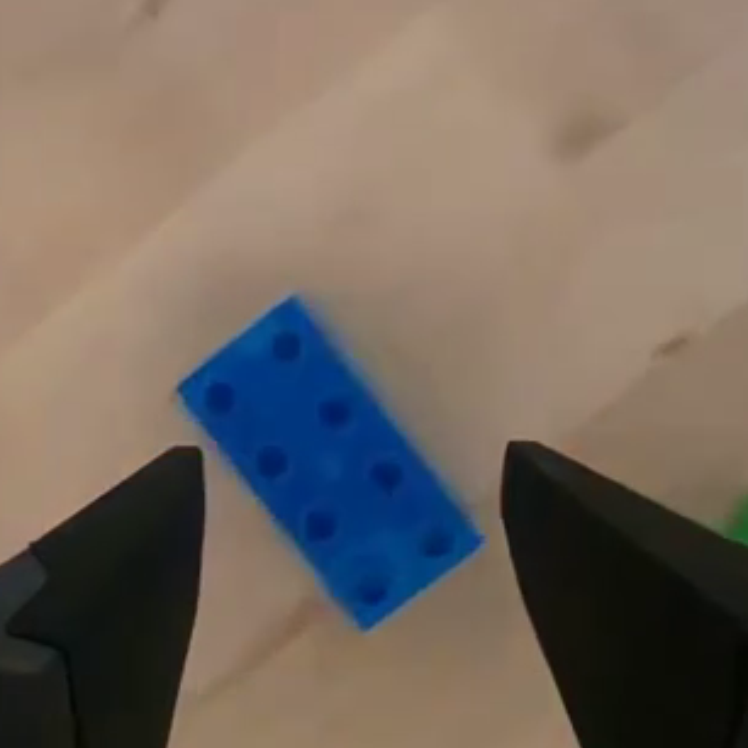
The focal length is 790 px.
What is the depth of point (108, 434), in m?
0.18
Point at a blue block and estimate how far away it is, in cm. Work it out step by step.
Position in the image: (330, 461)
Endpoints: (234, 339), (424, 589)
Size in pixels = √((424 - 234)² + (589 - 339)²) = 314 px
True size ≈ 6.1 cm
Distance from the camera = focal length · true size / size in pixels = 790 · 6.1 / 314 = 15.3 cm
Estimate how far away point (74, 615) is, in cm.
6.1
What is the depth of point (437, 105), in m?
0.17
